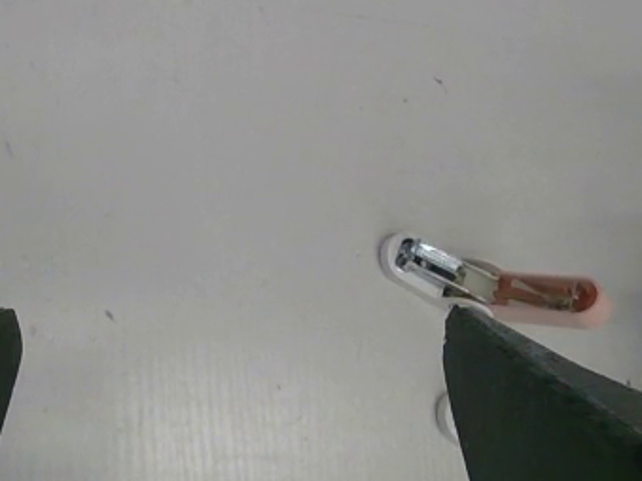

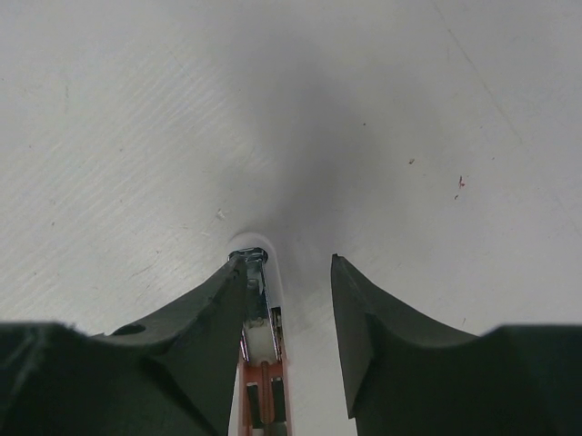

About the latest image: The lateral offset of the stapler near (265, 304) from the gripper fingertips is 1.2 cm to the left.
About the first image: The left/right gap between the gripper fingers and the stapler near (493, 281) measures 13.9 cm to the right.
